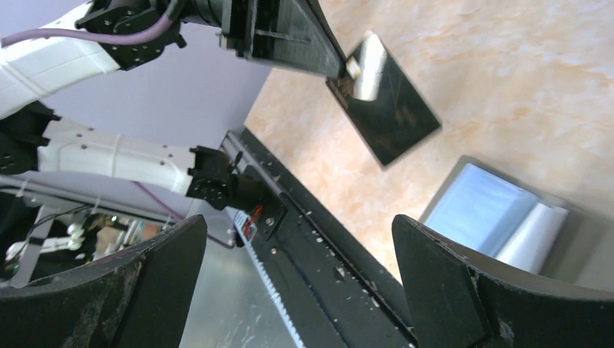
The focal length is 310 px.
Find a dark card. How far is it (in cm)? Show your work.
Position in the image: (389, 112)
Opposite edges: (348, 57), (412, 146)
Size in the image = sqrt((412 - 348)^2 + (146 - 57)^2) = 110 px
Real size ≈ 8.0 cm
Depth = focal length * real size / size in the image = 310 * 8.0 / 110 = 22.5 cm
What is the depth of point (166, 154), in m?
0.484
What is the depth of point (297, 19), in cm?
24.0
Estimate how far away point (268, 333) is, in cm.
46.3
